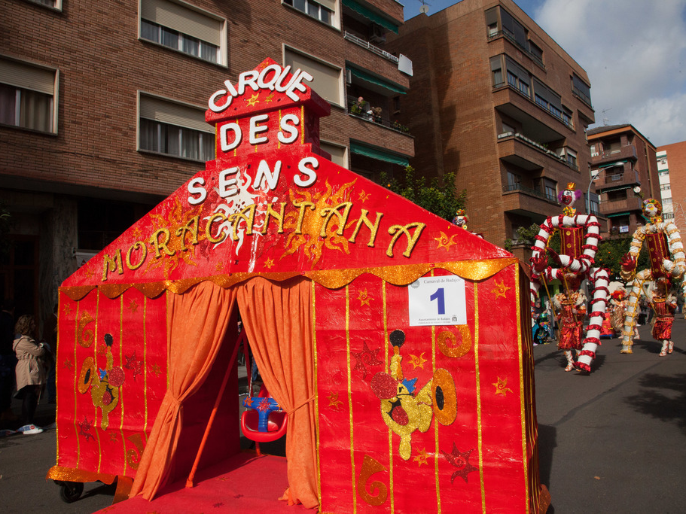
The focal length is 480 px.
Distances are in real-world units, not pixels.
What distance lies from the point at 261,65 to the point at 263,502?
4.35 m

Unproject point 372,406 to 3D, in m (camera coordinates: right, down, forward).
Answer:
(0.24, 1.22, 3.90)

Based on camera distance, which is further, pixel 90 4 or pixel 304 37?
pixel 304 37

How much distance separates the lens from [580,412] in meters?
7.81

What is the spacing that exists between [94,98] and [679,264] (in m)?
15.3

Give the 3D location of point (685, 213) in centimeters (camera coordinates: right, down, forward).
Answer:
(2394, -305, 3317)

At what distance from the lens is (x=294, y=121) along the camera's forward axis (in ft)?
15.5

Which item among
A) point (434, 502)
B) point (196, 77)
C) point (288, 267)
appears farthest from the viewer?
point (196, 77)

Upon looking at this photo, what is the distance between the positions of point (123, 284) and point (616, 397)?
828 cm

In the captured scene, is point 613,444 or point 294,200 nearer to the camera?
point 294,200

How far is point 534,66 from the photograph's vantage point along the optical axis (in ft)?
95.4

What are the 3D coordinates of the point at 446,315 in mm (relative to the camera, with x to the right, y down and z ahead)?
(801, 456, 3700)

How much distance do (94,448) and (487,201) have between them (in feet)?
78.9

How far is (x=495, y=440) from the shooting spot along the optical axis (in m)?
3.47

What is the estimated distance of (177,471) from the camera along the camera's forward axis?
16.6 feet

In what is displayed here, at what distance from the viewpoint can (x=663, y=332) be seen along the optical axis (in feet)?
41.8

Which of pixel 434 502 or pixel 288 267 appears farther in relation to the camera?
pixel 288 267

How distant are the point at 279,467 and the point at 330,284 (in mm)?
2592

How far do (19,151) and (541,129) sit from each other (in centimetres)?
2838

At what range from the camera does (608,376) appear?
34.0 feet

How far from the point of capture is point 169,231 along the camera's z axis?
16.9 ft

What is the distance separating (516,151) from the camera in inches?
1008

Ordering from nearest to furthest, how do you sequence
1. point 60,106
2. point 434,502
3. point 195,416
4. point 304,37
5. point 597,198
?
point 434,502 → point 195,416 → point 60,106 → point 304,37 → point 597,198
